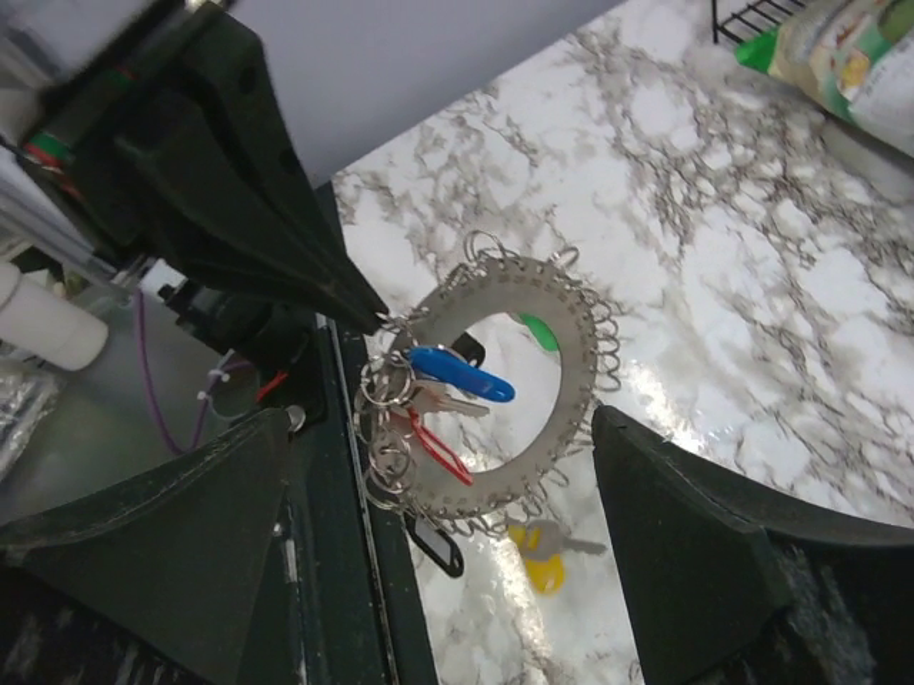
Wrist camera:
toward the yellow key at (540, 554), the camera-relative depth direction for the blue tag at (457, 374): farther
To align with the gripper, the yellow key at (540, 554) must be shifted in the image frame to the left.
toward the yellow key at (540, 554), the camera-relative depth direction for the red key at (429, 440): farther
